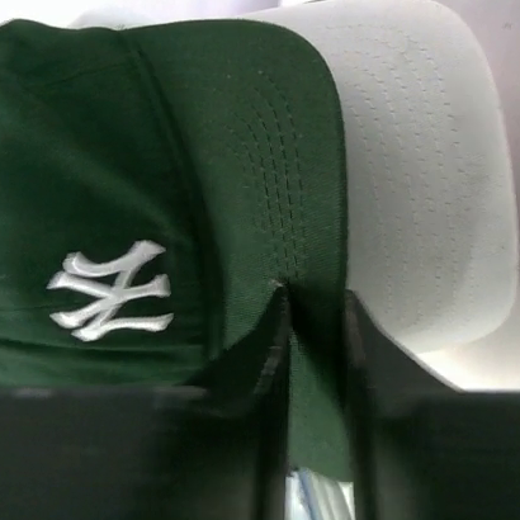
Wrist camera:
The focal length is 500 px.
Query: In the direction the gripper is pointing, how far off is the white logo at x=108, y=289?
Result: 0.9 centimeters
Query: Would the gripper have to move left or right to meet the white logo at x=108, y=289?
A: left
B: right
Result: A
